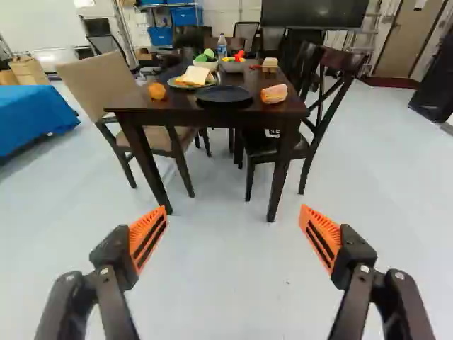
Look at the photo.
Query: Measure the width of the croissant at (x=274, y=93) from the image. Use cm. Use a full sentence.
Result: The width across the croissant at (x=274, y=93) works out to 6.1 cm.
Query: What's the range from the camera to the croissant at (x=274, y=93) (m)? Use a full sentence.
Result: From the viewpoint of this photo, the croissant at (x=274, y=93) is 0.633 m away.
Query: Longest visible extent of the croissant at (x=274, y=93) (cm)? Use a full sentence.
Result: At its longest, the croissant at (x=274, y=93) measures roughly 10.7 cm.
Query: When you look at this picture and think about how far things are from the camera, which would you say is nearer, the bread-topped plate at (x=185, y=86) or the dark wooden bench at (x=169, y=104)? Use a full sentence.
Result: Of the bread-topped plate at (x=185, y=86) and the dark wooden bench at (x=169, y=104), the camera is closer to the dark wooden bench.
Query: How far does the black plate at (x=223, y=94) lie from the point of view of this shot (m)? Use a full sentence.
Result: The depth of the black plate at (x=223, y=94) is 0.750 m.
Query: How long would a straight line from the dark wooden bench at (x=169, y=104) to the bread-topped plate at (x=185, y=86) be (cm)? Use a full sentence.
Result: The distance from the dark wooden bench at (x=169, y=104) to the bread-topped plate at (x=185, y=86) is 24.5 cm.
